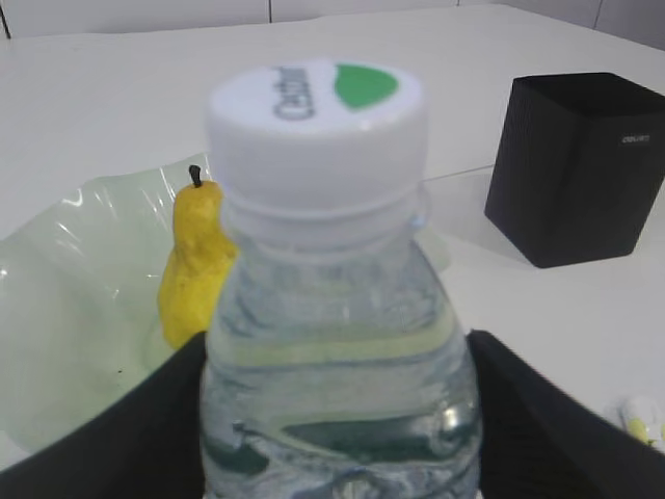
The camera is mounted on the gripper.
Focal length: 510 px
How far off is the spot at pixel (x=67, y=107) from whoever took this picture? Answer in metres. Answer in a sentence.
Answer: Measured from the camera, the spot at pixel (x=67, y=107) is 0.546 metres away.
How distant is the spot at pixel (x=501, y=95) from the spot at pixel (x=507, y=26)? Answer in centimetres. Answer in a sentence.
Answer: Between the spot at pixel (x=507, y=26) and the spot at pixel (x=501, y=95), the distance is 36.5 centimetres.
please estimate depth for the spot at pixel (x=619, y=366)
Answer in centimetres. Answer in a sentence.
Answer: Seen from the camera, the spot at pixel (x=619, y=366) lies at a depth of 26.8 centimetres.
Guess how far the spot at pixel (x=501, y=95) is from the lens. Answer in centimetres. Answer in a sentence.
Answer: Looking through the camera, the spot at pixel (x=501, y=95) is about 61.1 centimetres away.
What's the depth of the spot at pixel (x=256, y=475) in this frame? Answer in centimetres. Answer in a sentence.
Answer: From the viewpoint of this photo, the spot at pixel (x=256, y=475) is 8.6 centimetres away.
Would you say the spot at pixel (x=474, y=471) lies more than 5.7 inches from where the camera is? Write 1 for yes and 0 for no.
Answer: 0
